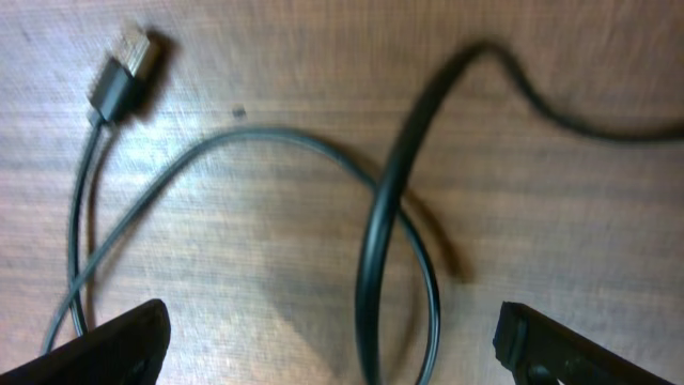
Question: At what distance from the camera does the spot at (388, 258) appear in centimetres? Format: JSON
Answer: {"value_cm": 11.4}

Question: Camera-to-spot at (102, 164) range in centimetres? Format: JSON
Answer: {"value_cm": 12.3}

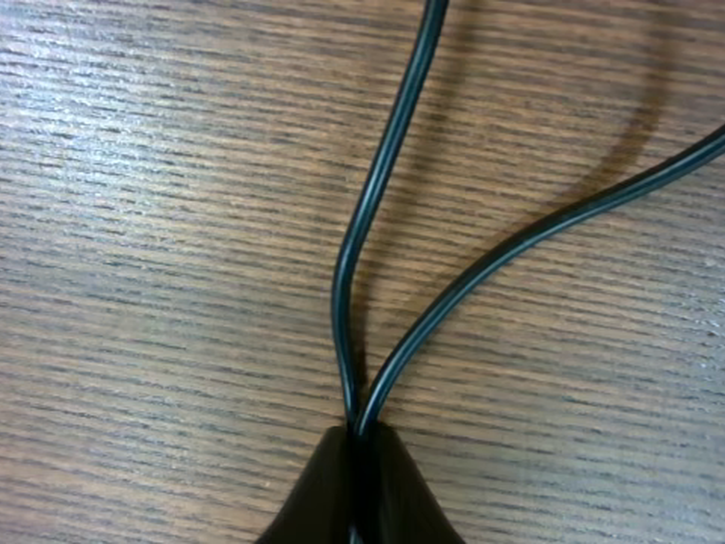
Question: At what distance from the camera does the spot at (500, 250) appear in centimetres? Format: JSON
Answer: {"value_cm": 8.6}

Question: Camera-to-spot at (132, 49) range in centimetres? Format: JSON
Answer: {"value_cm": 8.5}

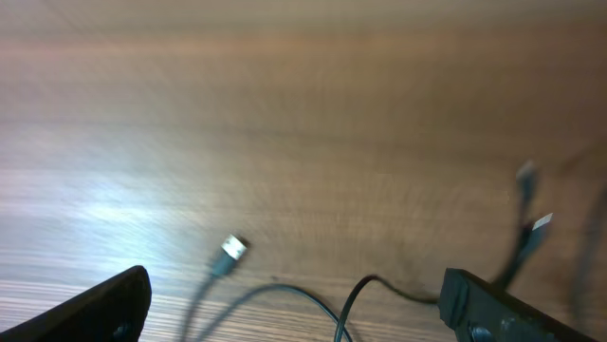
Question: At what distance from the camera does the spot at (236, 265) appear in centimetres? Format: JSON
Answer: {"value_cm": 23.7}

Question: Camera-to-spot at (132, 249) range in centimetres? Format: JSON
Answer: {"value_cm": 25.0}

